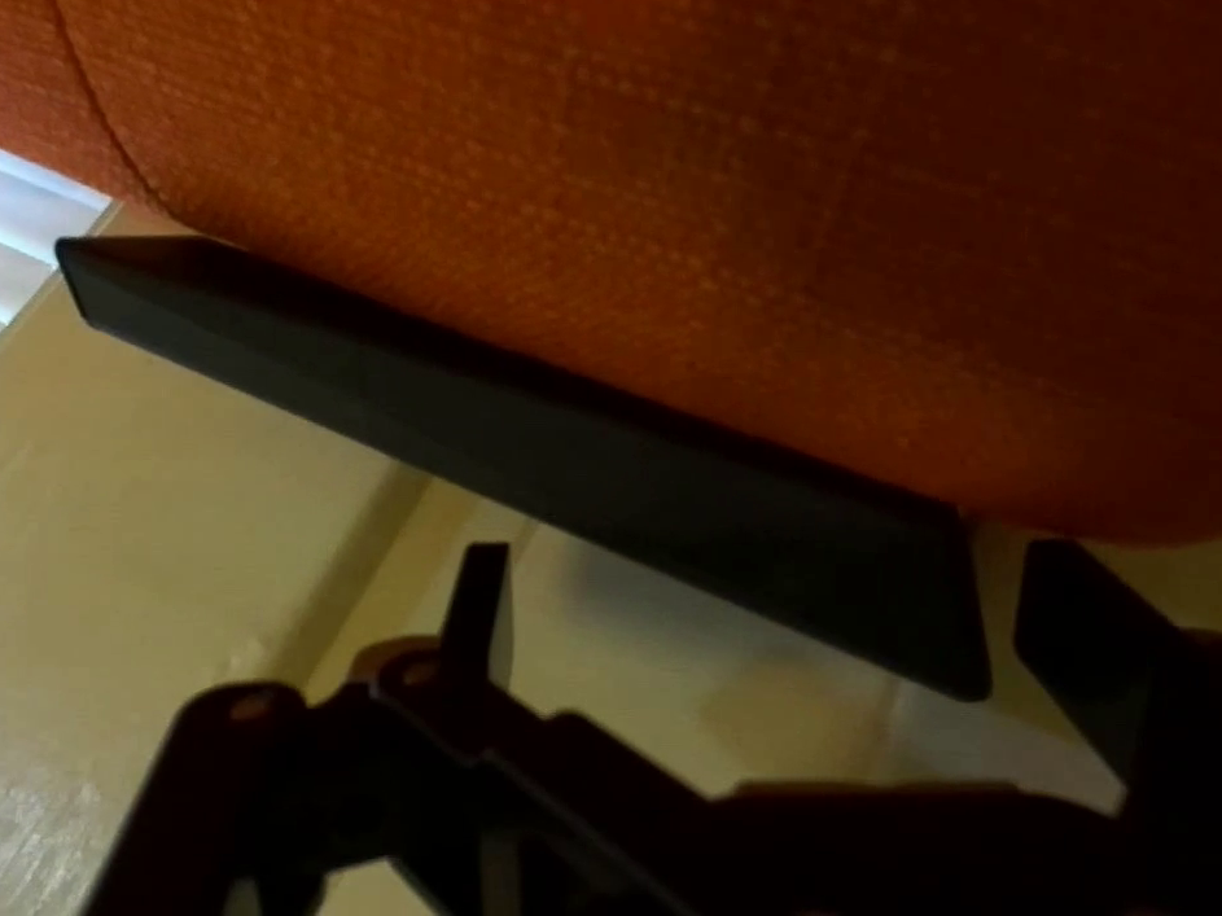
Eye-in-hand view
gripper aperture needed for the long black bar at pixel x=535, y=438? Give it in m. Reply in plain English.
The long black bar at pixel x=535, y=438 is roughly 0.025 metres across.

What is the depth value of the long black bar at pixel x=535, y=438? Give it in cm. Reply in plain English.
From the lens, the long black bar at pixel x=535, y=438 is about 15.7 centimetres away.

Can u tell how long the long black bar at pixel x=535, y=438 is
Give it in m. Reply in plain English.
The estimate for the length of the long black bar at pixel x=535, y=438 is 0.170 metres.

